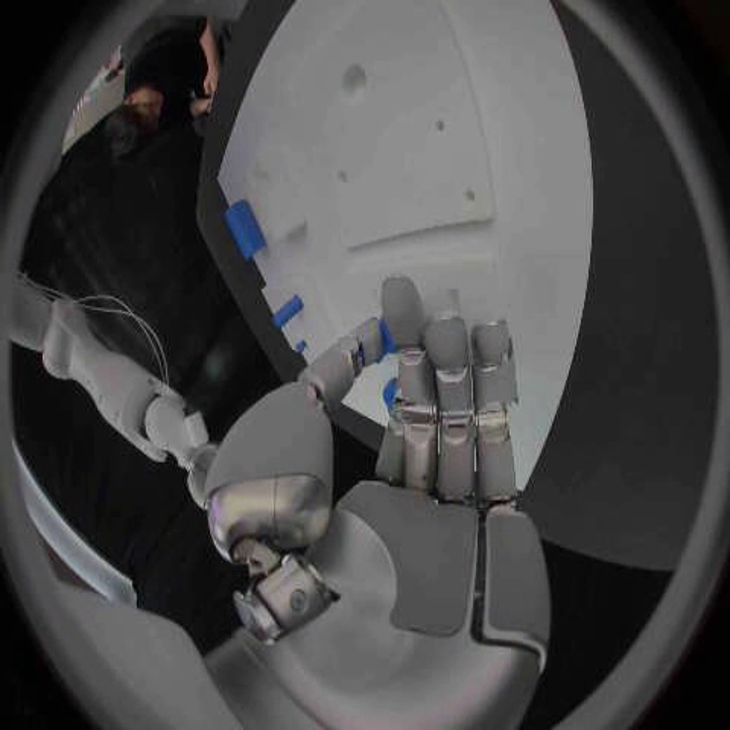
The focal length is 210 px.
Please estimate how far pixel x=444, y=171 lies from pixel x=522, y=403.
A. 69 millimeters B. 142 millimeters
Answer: B.
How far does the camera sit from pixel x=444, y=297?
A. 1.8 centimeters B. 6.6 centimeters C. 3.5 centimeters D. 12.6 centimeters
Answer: D.
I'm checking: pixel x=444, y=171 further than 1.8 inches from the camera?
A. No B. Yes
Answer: B.
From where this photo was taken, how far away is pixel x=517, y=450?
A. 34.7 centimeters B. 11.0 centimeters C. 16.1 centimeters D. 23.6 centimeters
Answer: C.
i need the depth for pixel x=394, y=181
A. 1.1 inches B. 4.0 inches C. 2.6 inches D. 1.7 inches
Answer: B.
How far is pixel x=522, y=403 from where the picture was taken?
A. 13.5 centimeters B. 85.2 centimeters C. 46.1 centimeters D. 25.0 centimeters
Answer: A.
